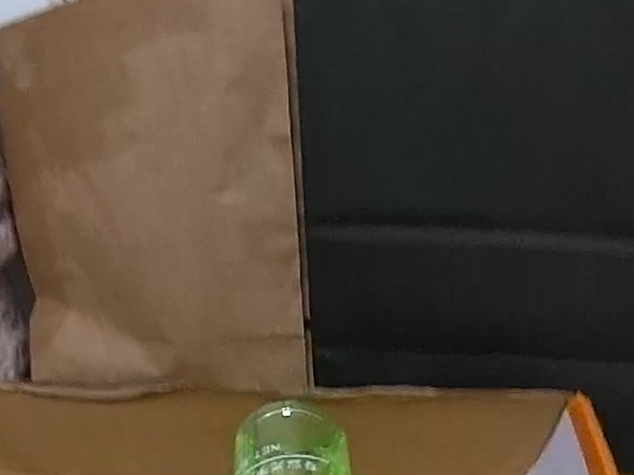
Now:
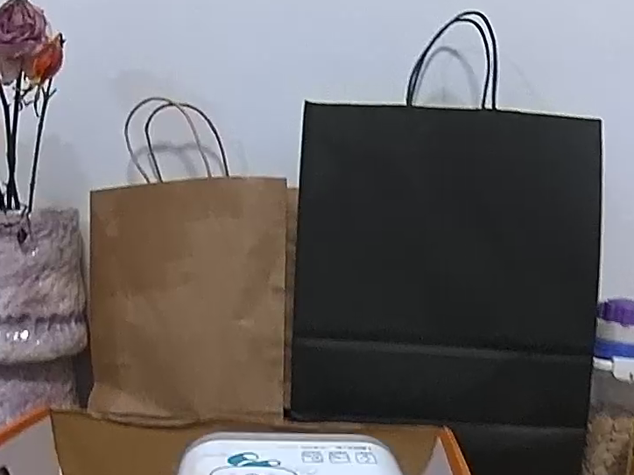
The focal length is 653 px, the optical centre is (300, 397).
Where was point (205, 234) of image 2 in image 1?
[153, 64]
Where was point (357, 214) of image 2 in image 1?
[403, 7]
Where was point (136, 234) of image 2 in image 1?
[54, 81]
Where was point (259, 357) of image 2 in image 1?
[259, 251]
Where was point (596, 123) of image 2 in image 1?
out of view
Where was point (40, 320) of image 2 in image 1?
out of view
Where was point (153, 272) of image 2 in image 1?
[85, 134]
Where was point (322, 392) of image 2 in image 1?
[362, 314]
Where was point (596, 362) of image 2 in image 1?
out of view
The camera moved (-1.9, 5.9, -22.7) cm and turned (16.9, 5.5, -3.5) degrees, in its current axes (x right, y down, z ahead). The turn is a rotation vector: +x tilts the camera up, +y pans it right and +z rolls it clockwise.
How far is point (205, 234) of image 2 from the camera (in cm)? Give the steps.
In image 1: (153, 64)
Lens distortion: too large to triangulate
Estimated depth ~ 58.3 cm
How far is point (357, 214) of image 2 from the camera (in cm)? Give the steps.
In image 1: (403, 7)
Lens distortion: too large to triangulate
Estimated depth ~ 51.2 cm
